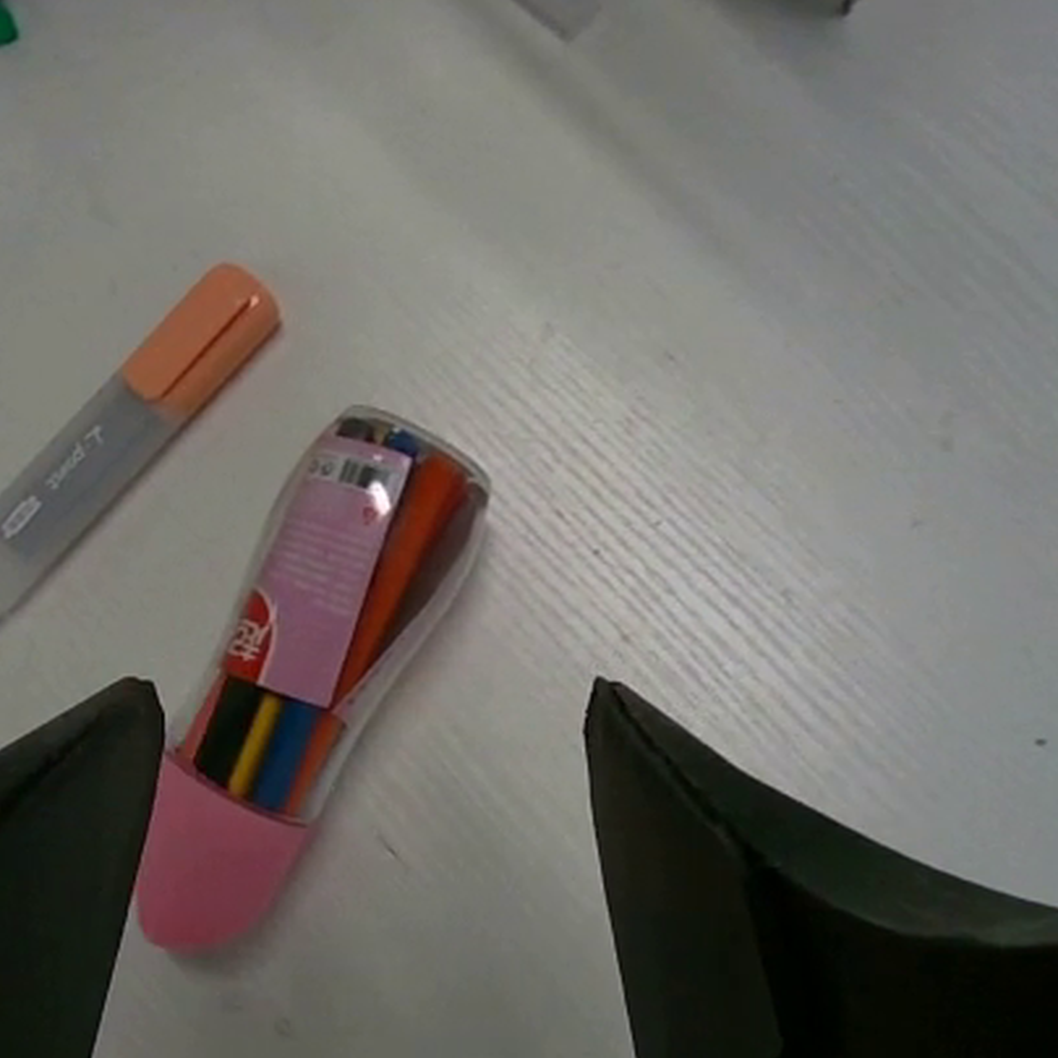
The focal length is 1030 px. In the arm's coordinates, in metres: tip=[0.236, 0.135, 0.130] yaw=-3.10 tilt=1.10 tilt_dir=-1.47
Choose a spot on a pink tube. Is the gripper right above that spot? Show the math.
Pink tube: pixel (312, 683)
Going straight down, the gripper lands at: (440, 752)
Gap right in the image ≈ -0.026 m
Gap up in the image ≈ 0.013 m
Image right, in the arm's axes = (cos(yaw), sin(yaw)) = (cos(-3.10), sin(-3.10)) = (-0.999, -0.042)
Image up, in the arm's axes = (-sin(yaw), cos(yaw)) = (0.042, -0.999)
Move = gap right × image right + gap up × image up = -0.026 × (-0.999, -0.042) + 0.013 × (0.042, -0.999) = (0.027, -0.012) m
New position = tip + move = (0.236, 0.135) + (0.027, -0.012) = (0.263, 0.123) m
Length of the move = √(0.027² + (-0.012)²) = 0.030 m
Lined up (within 0.02 m)? 0.030 ≥ 0.02, so no
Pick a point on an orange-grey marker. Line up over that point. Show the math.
Orange-grey marker: pixel (113, 442)
Going straight down, the gripper lands at: (440, 752)
Gap right in the image ≈ -0.089 m
Gap up in the image ≈ 0.082 m
Image right, in the arm's axes = (cos(yaw), sin(yaw)) = (cos(-3.10), sin(-3.10)) = (-0.999, -0.042)
Image up, in the arm's axes = (-sin(yaw), cos(yaw)) = (0.042, -0.999)
Move = gap right × image right + gap up × image up = -0.089 × (-0.999, -0.042) + 0.082 × (0.042, -0.999) = (0.092, -0.078) m
New position = tip + move = (0.236, 0.135) + (0.092, -0.078) = (0.328, 0.057) m
Length of the move = √(0.092² + (-0.078)²) = 0.121 m
Lined up already (within 0.02 m)? 0.121 ≥ 0.02, so no
